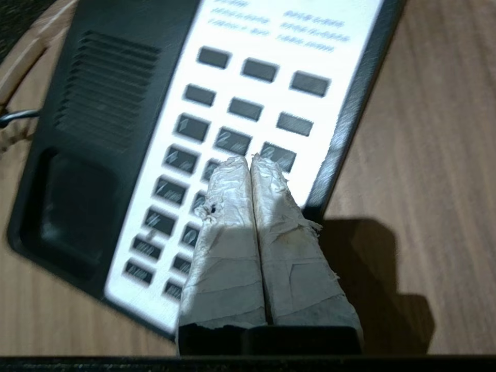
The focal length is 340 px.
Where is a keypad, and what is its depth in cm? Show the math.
Pixel: (233, 141)
Endpoints: (217, 136), (248, 146)
Size in pixels = √((248 − 217)² + (146 − 136)²) = 33 px
Physical size ≈ 1.4 cm
Distance from the camera = focal length × physical size ÷ size in pixels = 340 × 1.4 ÷ 33 = 14.4 cm
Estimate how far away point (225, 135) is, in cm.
13.7
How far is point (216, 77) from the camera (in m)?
0.138
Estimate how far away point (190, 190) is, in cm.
14.1
